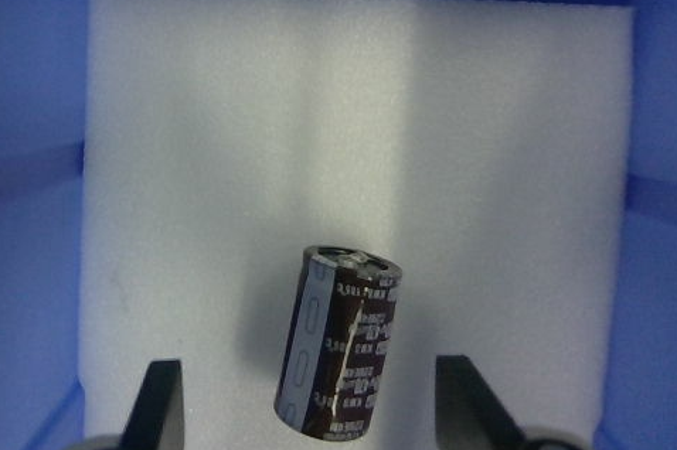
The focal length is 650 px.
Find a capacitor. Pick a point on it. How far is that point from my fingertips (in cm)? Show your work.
Where the fingertips would meet: at (307, 390), depth ≈ 16.0 cm
Capacitor: at (337, 340), depth ≈ 19.2 cm
Forward = object depth − fingertip depth = 19.2 − 16.0 = 3.2 cm
Right of the fingertips ≈ 1.1 cm
Down from the fingertips ≈ -0.3 cm
Total distance = √(forward² + right² + down²) = √(3.2² + 1.1² + (-0.3)²) = 3.4 cm
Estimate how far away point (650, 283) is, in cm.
20.3
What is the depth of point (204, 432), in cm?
23.5
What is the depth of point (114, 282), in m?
0.233
